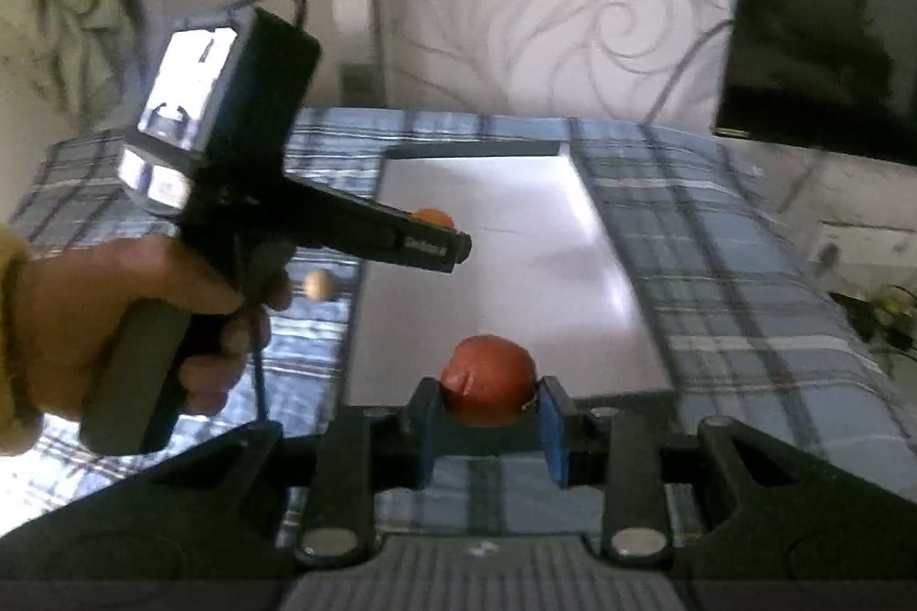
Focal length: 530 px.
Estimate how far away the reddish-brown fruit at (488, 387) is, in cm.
14.7
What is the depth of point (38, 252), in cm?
41.5
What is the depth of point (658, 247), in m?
0.42
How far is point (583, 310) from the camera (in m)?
0.35
